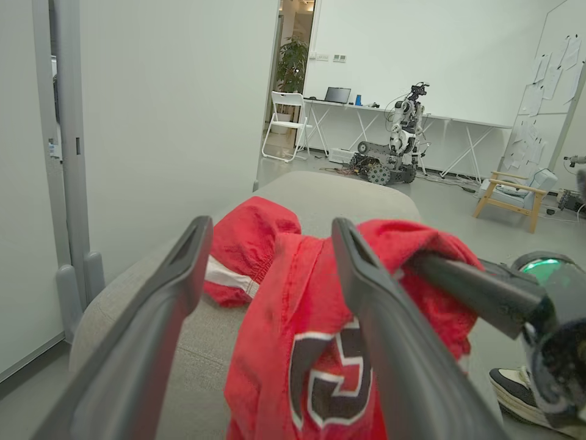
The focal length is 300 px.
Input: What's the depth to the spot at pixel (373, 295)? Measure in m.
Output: 0.08
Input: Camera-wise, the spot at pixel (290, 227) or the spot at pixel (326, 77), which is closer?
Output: spot at pixel (290, 227)
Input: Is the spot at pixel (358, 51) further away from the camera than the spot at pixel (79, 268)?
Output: yes
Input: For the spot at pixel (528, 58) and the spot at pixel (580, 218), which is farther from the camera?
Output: spot at pixel (528, 58)
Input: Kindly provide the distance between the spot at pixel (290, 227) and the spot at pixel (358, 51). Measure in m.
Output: 4.13
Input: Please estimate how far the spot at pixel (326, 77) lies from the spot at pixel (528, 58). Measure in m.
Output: 2.23
